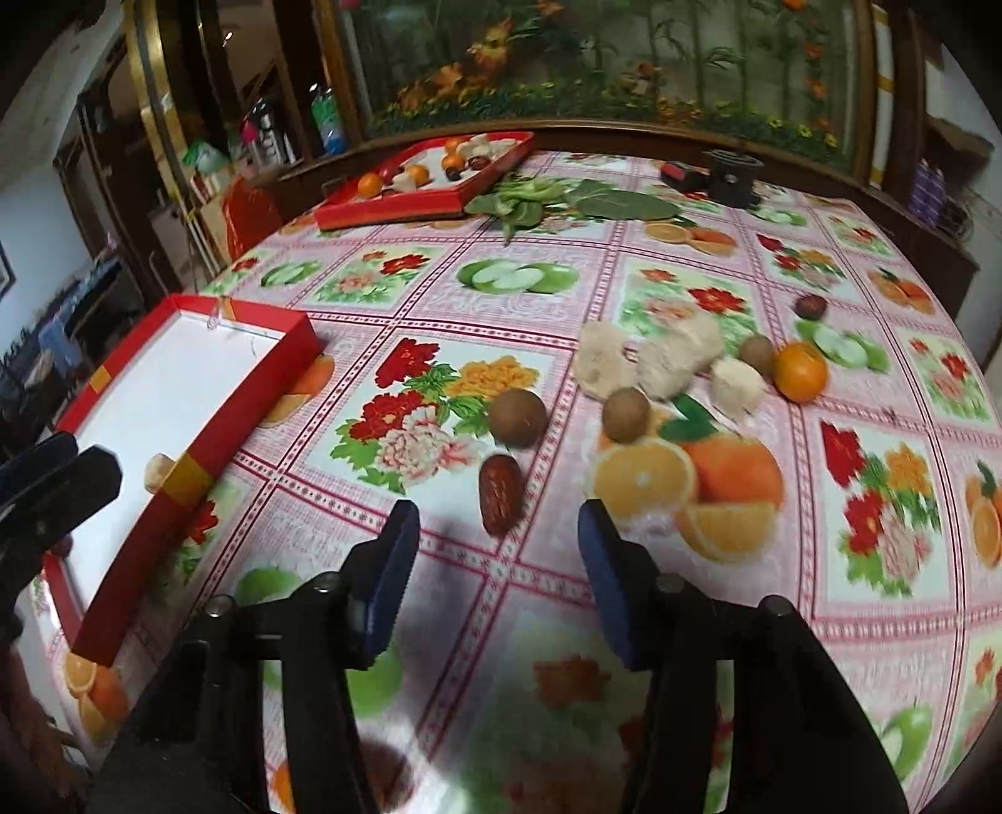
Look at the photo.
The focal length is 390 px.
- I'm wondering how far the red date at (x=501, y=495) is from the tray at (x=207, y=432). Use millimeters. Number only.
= 156
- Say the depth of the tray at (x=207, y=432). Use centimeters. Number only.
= 16.1
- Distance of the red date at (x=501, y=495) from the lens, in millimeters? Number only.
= 138
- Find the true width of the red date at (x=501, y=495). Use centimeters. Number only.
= 1.7
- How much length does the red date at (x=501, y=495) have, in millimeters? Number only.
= 32
